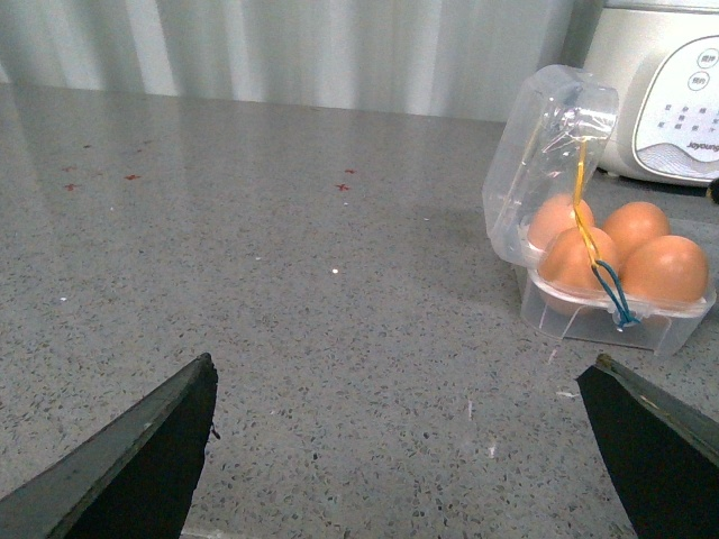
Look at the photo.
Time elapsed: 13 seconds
Which has the larger depth value, the point at (x=483, y=85) or the table at (x=282, y=292)? -> I think the point at (x=483, y=85).
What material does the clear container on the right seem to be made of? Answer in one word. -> Plastic
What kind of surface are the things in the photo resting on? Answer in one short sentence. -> They are resting on a flat, grey speckled surface.
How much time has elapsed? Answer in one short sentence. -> 13 seconds have elapsed.
Could you estimate how much farther the point at (x=691, y=156) is from the camera than the point at (x=508, y=395)? -> It's 22.9 cm deeper.
Taking depth into account, what's the distance between the point at (x=449, y=111) and the point at (x=558, y=391)? -> ~60.5 cm
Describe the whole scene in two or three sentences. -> A clear container holding several brown eggs sits at the right side of a mostly empty grey speckled surface, with a yellow and blue strip hanging over its front. Behind it is part of a white appliance with round markings on its panel, and a pale panelled wall runs along the back. Two dark gripper fingers reach in from the lower left and lower right.
